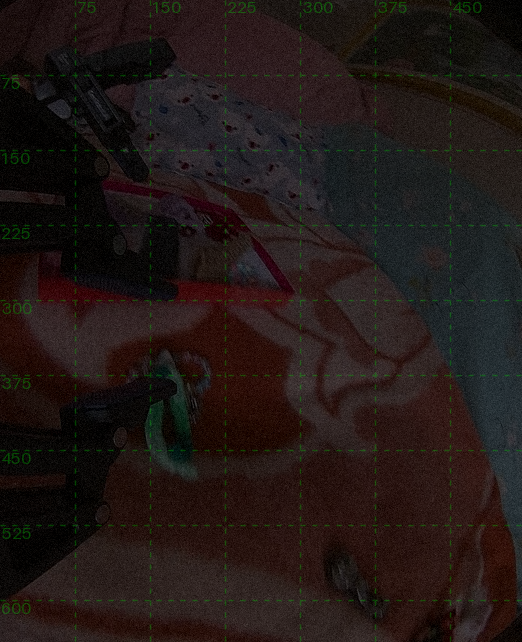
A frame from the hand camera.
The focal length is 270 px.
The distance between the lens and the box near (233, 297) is 28.2 cm.
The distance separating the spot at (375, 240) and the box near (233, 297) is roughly 41.1 cm.
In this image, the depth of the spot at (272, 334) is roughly 30.3 cm.
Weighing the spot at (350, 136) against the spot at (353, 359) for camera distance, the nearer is the spot at (353, 359).
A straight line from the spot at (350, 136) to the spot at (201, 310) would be 72.6 cm long.
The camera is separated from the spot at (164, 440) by 14.8 cm.
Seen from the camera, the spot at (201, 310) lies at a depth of 26.6 cm.
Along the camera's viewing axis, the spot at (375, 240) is 53.8 cm out.
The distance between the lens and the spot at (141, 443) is 14.6 cm.
